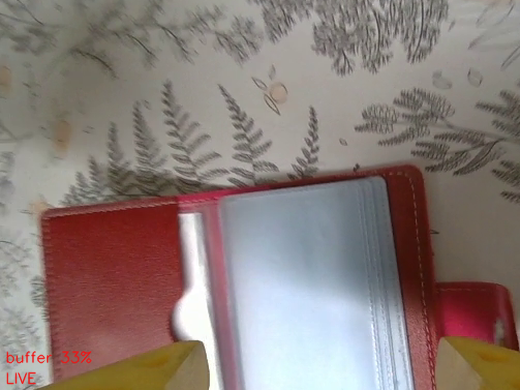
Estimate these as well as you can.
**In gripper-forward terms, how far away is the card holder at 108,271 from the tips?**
I'd say 7.0 cm.

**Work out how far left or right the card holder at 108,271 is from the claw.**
8.7 cm to the left.

